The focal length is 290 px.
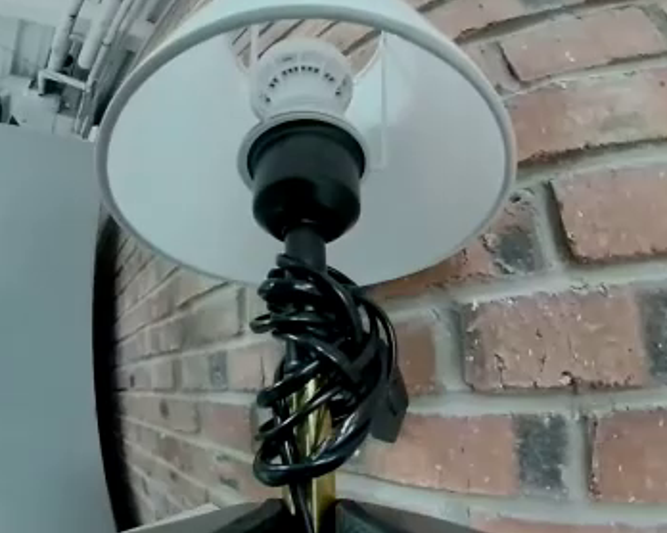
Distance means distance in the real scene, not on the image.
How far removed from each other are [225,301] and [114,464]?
787 millimetres

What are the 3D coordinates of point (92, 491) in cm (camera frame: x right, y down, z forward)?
(-50.9, 43.2, 35.8)

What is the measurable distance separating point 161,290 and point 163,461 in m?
0.285

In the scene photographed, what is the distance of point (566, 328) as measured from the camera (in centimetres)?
12.0

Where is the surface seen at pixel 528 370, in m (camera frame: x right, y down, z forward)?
(0.099, 0.046, 0.125)

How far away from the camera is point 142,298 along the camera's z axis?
0.478m

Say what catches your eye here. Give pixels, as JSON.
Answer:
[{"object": "black cord", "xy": [315, 374]}]

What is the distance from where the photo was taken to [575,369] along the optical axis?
0.368ft

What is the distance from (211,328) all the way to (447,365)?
0.837 feet

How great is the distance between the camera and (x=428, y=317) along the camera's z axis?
16.5cm

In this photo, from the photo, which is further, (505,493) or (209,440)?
(209,440)

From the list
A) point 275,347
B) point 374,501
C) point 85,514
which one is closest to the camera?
point 374,501

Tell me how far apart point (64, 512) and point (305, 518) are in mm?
688

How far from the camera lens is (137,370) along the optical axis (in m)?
0.464

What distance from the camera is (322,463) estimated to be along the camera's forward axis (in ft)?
0.261

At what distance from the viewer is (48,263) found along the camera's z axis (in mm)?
467

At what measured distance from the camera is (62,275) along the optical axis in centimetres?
48.4

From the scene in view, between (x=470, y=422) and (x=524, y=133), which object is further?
(x=524, y=133)
